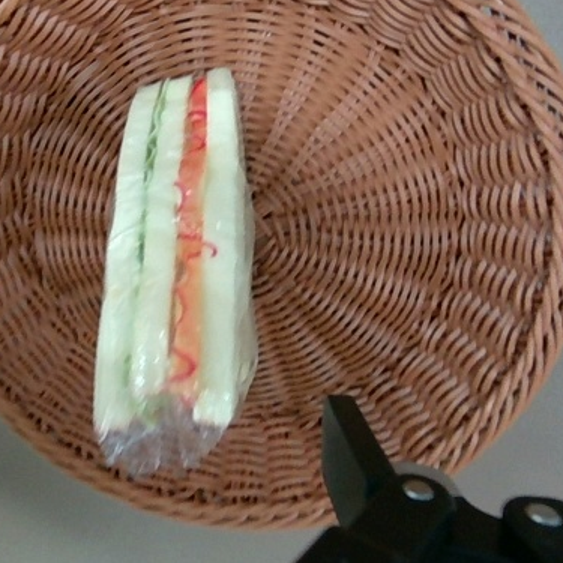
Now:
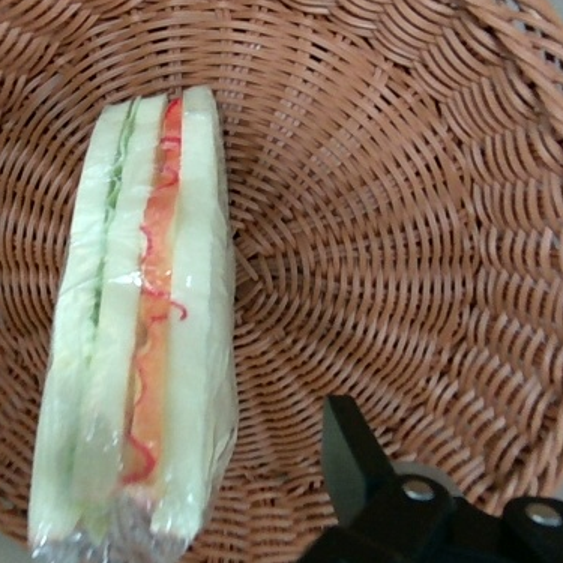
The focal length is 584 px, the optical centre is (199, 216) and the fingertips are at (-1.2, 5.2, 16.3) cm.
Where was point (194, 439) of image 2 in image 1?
[227, 347]
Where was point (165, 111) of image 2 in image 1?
[192, 89]
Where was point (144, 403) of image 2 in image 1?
[184, 321]
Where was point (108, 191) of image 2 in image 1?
[146, 156]
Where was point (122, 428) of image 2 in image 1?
[167, 341]
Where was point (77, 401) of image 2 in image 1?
[130, 320]
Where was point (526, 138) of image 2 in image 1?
[496, 106]
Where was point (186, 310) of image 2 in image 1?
[216, 248]
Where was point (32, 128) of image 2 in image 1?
[73, 108]
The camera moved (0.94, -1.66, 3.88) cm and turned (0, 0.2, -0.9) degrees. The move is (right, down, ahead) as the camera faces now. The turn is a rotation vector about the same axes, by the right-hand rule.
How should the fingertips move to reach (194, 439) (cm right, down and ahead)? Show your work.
Match in image 1: (227, 347)
Lens distortion: small
Without the rotation = (227, 347) rotated by (0, -0.2, 0.9) degrees = (223, 347)
Parallax in y = 347 - 439 = -92 px
Pixels from centre = 347 - 216 = 131 px
Depth = (focal length * move down - pixels from centre * move ahead) / parallax = (584 * (-1.66) - 131 * 3.88) / (-92) = (-969.44 - 508.28) / (-92) = -1477.72 / (-92) = 16.1 cm
Right of the camera = (x - centre x) * depth / focal length = (194 - 199) * 16.1 / 584 = -0.1 cm
Down from the camera = (y - centre y) * depth / focal length = (439 - 216) * 16.1 / 584 = 6.1 cm
From the fingertips = (right, down, depth) - fingertips = (-0.1, 6.1, 16.1) - (-1.2, 5.2, 16.3) = (1.1, 0.9, -0.2) cm
Between the fingers? yes
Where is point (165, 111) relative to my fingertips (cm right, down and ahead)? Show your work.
Match in image 1: (192, 89)
Lens distortion: small
Without the rotation = (192, 89) rotated by (0, -0.2, 0.9) degrees = (192, 89)
Parallax in x = 192 - 165 = 27 px
Pixels from centre = 192 - 199 = -7 px
Depth = (focal length * move right - pixels from centre * move ahead) / parallax = (584 * 0.94 - (-7) * 3.88) / 27 = (548.96 - (-27.16)) / 27 = 576.12 / 27 = 21.3 cm
Right of the camera = (x - centre x) * depth / focal length = (165 - 199) * 21.3 / 584 = -1.2 cm
Down from the camera = (y - centre y) * depth / focal length = (111 - 216) * 21.3 / 584 = -3.8 cm
From the fingertips = (right, down, depth) - fingertips = (-1.2, -3.8, 21.3) - (-1.2, 5.2, 16.3) = (0.0, -9.0, 5.0) cm
Between the fingers? no
